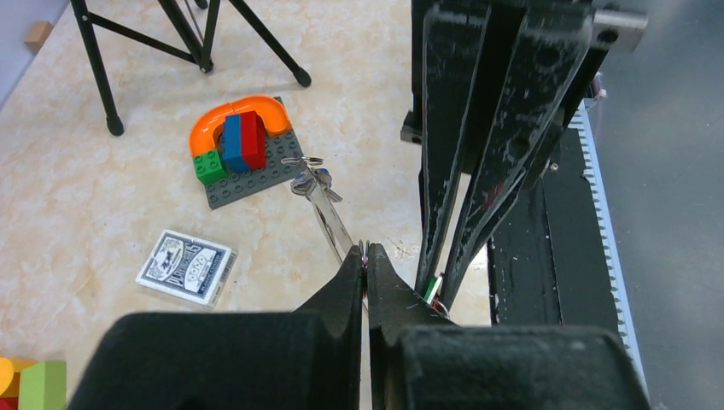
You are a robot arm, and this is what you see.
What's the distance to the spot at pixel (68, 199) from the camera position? Around 47.2 cm
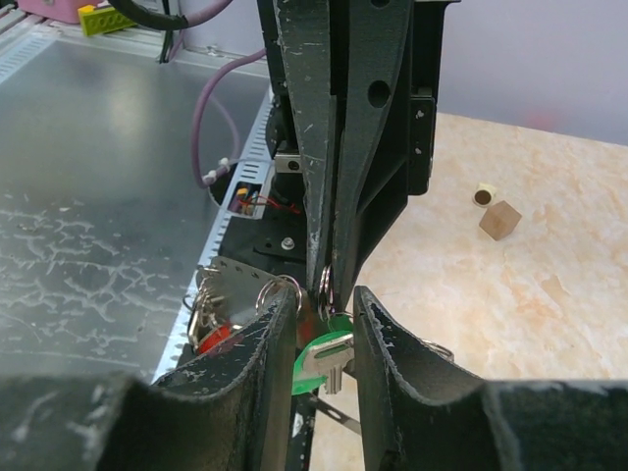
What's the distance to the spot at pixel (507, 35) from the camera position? Around 62.3 cm
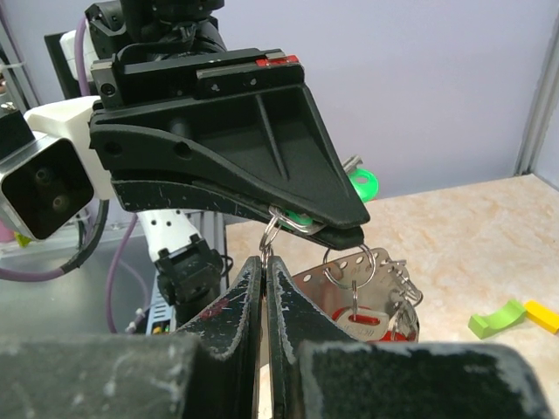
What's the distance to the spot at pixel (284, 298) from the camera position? Around 9.8 cm
